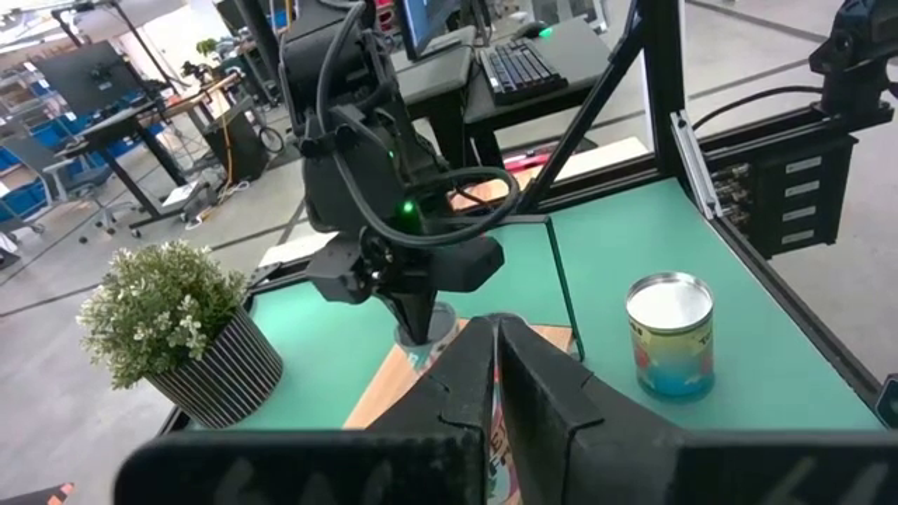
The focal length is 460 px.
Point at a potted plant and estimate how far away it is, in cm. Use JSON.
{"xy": [176, 337], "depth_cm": 48.2}
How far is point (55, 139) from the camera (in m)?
4.431
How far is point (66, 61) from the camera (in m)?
3.361
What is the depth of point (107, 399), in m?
2.295
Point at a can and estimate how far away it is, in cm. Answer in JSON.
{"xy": [668, 296], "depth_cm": 37.6}
